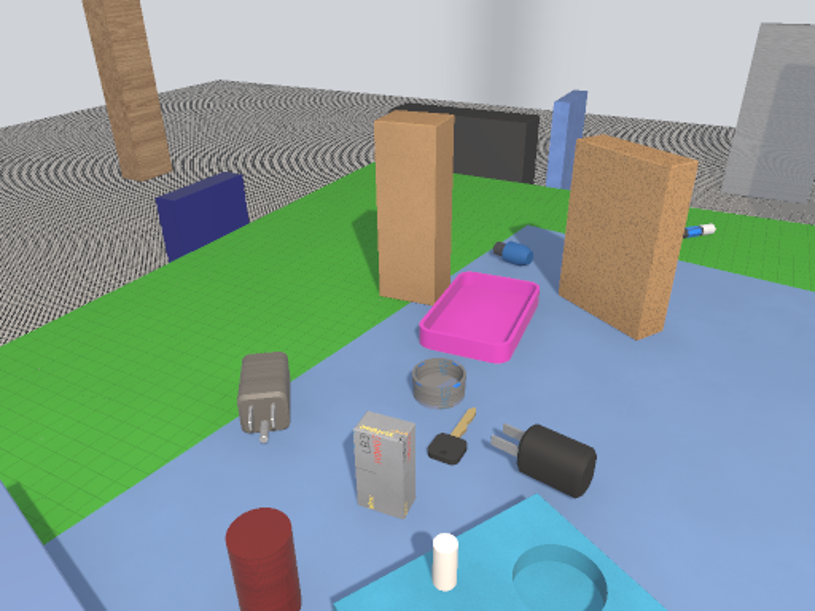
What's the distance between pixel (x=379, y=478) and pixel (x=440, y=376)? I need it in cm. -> approx. 12.2 centimeters
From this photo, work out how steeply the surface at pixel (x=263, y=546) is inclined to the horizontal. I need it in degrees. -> approx. 1 degree
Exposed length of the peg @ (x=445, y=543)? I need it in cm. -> approx. 2.2 centimeters
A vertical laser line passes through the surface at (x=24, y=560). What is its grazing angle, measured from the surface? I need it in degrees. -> approx. 90 degrees
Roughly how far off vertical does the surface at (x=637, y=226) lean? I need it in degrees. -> approx. 0 degrees
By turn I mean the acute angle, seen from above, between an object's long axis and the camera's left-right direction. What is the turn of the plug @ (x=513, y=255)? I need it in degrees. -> approx. 42 degrees
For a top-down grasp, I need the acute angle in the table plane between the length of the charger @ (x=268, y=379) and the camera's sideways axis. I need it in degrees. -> approx. 81 degrees
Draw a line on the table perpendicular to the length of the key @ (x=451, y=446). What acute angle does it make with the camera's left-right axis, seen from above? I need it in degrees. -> approx. 28 degrees
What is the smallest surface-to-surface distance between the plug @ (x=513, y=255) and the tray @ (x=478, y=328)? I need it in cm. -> approx. 4.9 centimeters
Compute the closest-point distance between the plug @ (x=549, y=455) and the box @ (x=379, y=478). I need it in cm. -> approx. 5.2 centimeters
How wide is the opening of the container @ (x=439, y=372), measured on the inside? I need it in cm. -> approx. 3.1 centimeters
